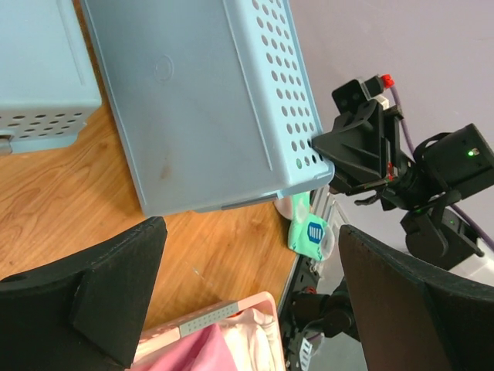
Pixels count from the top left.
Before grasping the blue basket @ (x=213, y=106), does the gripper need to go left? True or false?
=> True.
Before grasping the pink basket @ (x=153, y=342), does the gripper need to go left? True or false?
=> True.
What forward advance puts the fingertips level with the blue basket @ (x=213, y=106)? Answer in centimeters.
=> 13.4
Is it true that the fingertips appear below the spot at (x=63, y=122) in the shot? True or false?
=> True.
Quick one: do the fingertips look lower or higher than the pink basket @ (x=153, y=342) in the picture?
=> Higher.
